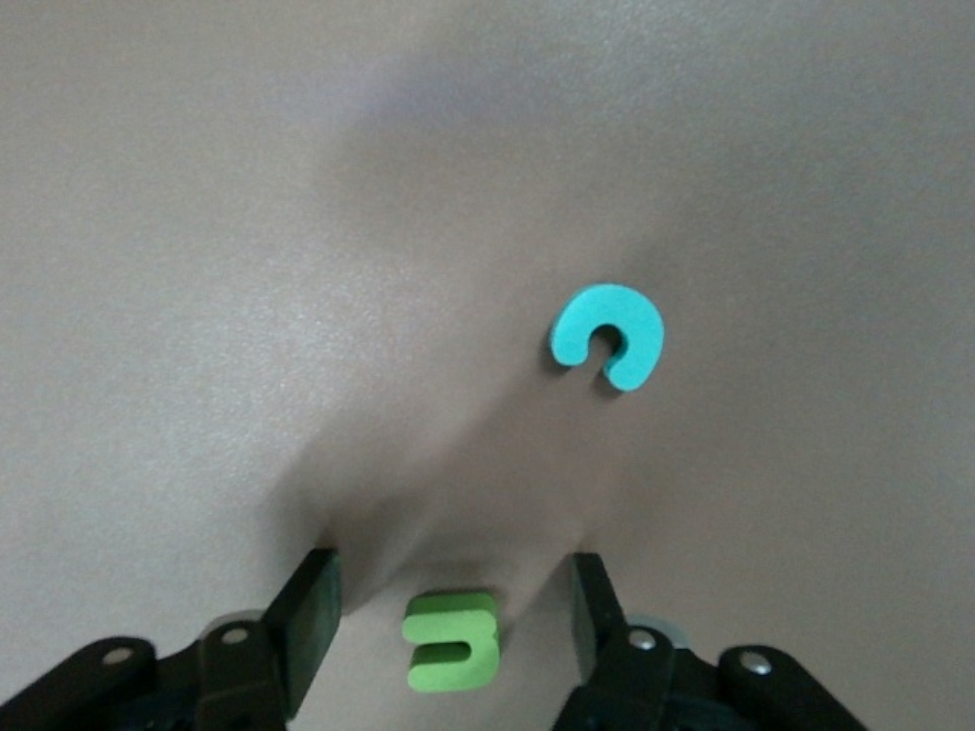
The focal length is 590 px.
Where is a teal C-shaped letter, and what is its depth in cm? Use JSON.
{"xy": [642, 329], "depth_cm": 13.2}
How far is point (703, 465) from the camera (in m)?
0.148
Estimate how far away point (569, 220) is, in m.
0.135
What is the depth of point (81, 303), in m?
0.135
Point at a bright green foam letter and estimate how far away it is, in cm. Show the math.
Pixel: (453, 641)
Opposite edges: (447, 591), (454, 691)
Size in pixels = sqrt((454 - 447)**2 + (691 - 591)**2) = 100 px
True size ~ 2.6 cm
Distance = focal length * true size / size in pixels = 590 * 2.6 / 100 = 15.3 cm
